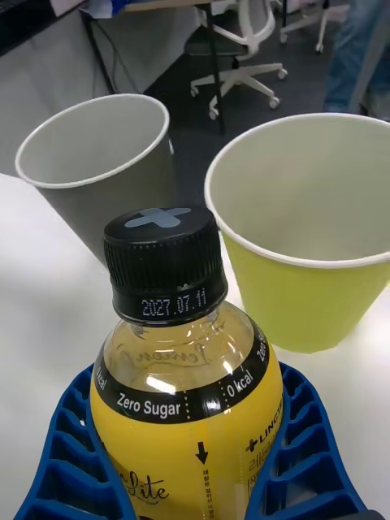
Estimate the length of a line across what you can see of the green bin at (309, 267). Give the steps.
Physical size ≈ 28.4 cm
Edge pixels: (296, 115), (296, 352)
Size in the image = 352 - 115 = 237 px
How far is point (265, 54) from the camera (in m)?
2.672
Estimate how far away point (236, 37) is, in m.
1.859
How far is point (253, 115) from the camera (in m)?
2.118
